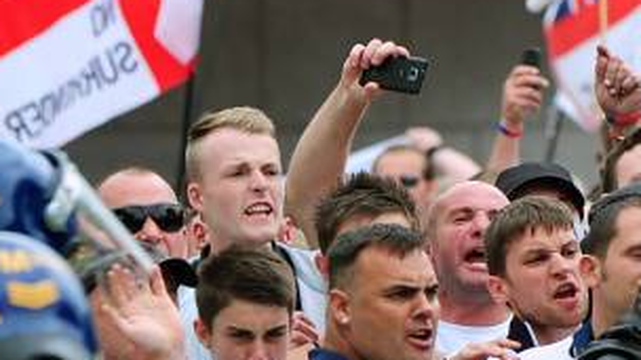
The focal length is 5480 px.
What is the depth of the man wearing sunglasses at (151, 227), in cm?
1725.0
